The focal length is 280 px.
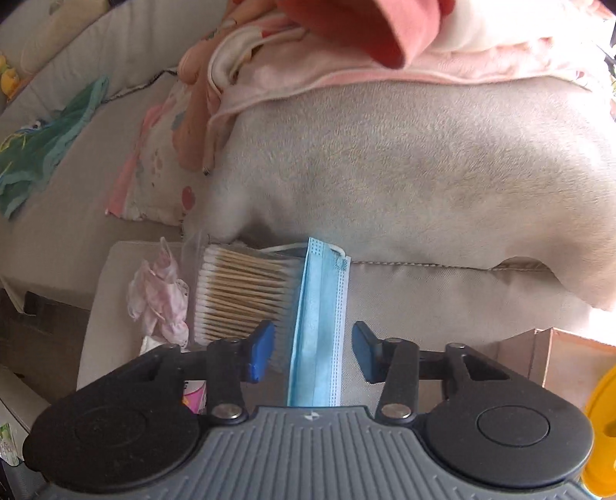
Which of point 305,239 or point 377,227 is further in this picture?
point 305,239

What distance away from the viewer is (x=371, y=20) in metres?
0.071

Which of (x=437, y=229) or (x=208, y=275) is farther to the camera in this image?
(x=208, y=275)

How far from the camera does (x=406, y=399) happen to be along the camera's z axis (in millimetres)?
60

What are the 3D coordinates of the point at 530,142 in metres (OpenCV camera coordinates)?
(0.093, -0.049, 0.089)

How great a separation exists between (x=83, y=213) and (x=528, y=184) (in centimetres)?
62.9

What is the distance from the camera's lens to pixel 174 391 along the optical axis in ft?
0.199

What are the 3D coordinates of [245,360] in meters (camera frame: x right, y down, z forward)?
(-0.022, 0.035, 0.091)

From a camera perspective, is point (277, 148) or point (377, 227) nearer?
point (277, 148)

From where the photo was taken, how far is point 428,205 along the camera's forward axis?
129mm

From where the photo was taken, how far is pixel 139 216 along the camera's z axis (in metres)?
0.366

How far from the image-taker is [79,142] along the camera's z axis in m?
0.540

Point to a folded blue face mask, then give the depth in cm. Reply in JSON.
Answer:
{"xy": [319, 327], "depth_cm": 16.5}

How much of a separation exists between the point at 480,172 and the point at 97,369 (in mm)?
348

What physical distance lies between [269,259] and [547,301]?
0.706ft

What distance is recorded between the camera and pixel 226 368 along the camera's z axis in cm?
7.5

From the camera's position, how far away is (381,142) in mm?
106

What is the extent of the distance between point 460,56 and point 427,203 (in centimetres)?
7.2
